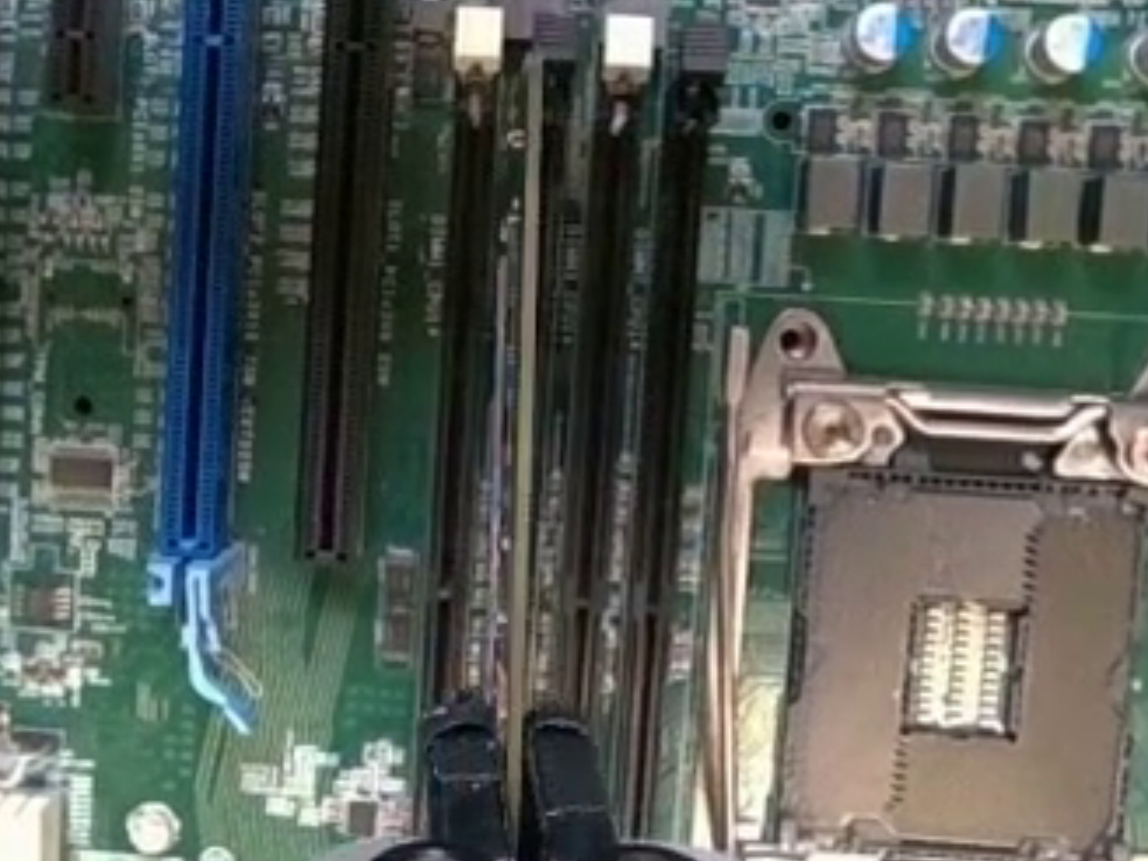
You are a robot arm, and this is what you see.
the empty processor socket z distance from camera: 20 cm
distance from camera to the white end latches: 19 cm
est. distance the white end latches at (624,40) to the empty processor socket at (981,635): 10 cm
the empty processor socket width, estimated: 5 cm
